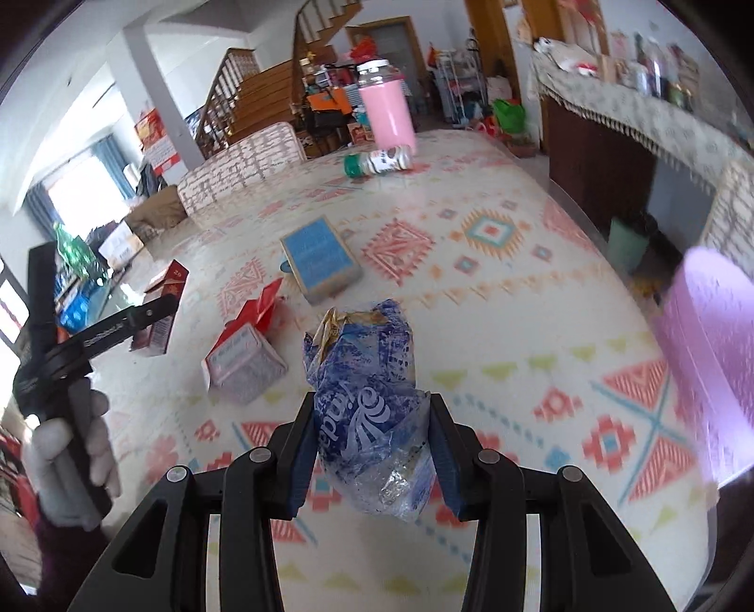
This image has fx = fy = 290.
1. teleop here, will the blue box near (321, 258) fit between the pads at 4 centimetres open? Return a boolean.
false
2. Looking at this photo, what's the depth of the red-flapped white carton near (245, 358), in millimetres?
185
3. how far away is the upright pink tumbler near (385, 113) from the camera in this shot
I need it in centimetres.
36.7
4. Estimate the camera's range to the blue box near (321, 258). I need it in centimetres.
25.0
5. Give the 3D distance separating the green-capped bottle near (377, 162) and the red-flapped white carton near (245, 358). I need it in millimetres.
346
